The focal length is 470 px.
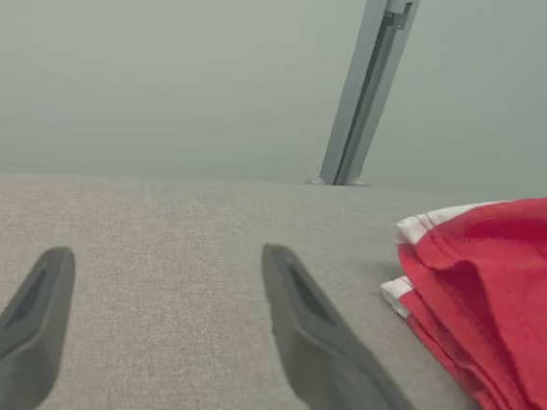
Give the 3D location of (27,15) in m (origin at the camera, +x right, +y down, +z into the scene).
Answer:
(-0.304, -0.239, 0.549)

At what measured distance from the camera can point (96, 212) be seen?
33.1 centimetres

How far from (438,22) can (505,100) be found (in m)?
0.18

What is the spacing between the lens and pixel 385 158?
815 mm

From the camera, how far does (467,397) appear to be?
0.24 m

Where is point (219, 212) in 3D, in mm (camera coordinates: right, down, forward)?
(-42, 6, 364)

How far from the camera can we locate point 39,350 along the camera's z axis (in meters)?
0.07

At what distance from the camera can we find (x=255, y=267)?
0.993 ft

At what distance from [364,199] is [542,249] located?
176mm

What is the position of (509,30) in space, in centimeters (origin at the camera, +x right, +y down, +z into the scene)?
(33.0, -24.9, 75.5)

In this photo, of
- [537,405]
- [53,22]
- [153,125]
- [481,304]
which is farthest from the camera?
[153,125]

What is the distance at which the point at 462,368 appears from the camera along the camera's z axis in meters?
0.24

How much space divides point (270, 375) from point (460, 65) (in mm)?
665

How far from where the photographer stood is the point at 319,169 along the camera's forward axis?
783 millimetres

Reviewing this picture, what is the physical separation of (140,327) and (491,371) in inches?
6.51

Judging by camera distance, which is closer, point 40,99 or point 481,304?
point 481,304

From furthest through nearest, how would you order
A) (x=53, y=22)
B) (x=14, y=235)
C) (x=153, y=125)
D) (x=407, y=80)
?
(x=407, y=80), (x=153, y=125), (x=53, y=22), (x=14, y=235)

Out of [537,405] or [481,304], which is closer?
[537,405]

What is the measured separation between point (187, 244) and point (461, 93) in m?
0.61

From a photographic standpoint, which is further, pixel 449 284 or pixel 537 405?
pixel 449 284

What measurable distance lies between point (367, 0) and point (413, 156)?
263 millimetres

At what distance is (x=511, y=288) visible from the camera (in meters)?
0.25

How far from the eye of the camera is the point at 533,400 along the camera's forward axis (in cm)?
21.2
